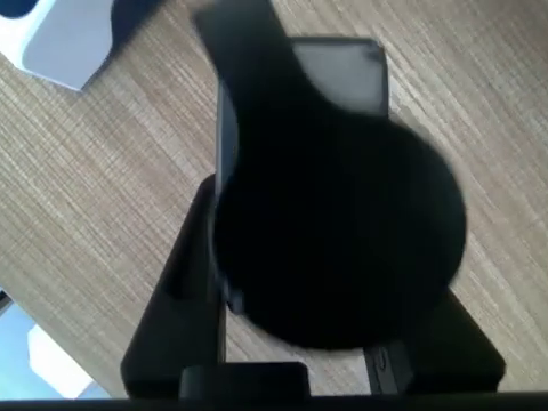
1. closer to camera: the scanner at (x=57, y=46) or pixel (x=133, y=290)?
The scanner at (x=57, y=46)
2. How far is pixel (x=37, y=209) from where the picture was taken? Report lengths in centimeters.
17.8 cm
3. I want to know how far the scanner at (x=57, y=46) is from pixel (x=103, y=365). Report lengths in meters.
0.159 m
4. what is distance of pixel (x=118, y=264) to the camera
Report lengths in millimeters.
183 mm
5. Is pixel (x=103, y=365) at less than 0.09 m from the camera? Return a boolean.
False
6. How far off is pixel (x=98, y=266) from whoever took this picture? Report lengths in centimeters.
18.3 cm
